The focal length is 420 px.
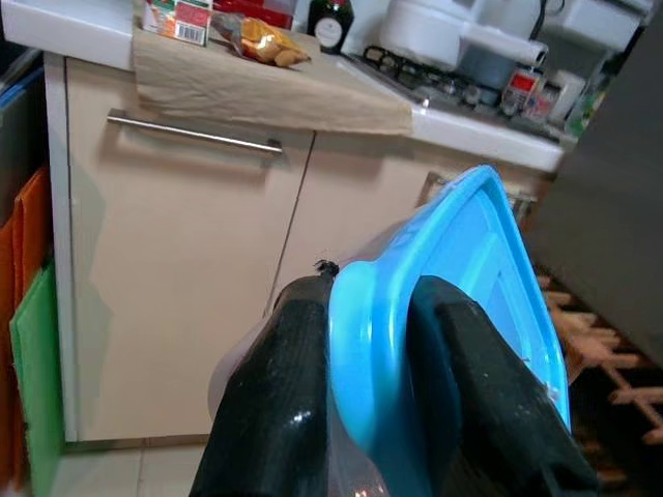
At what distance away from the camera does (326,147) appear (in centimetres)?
56.0

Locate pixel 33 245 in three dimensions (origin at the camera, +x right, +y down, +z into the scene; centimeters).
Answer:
(-37.8, -0.2, 52.1)

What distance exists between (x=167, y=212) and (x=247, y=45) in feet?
0.767

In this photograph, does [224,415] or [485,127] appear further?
[485,127]

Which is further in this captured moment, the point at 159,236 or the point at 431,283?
the point at 159,236

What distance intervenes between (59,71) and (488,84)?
2.752ft

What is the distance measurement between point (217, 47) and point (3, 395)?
544 mm

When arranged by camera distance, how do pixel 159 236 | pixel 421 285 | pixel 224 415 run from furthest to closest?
pixel 159 236 > pixel 421 285 > pixel 224 415

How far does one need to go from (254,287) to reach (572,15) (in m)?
1.016

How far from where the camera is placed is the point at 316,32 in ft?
2.871

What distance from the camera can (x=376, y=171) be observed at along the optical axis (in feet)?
1.966

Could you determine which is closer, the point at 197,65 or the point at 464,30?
the point at 197,65

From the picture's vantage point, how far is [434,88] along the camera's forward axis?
0.717 meters

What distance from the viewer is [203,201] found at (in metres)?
0.557

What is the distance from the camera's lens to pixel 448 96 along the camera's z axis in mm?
664

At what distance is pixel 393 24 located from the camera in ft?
2.733

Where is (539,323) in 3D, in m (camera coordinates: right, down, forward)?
(0.106, 0.040, 0.220)

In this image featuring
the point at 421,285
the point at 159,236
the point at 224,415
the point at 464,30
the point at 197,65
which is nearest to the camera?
the point at 224,415

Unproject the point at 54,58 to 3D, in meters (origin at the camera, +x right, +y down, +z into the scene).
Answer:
(-0.286, -0.192, 0.425)

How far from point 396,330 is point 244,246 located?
55.3 cm

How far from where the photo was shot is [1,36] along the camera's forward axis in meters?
0.416

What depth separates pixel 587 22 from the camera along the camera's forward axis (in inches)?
41.27

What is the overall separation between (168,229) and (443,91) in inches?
20.25
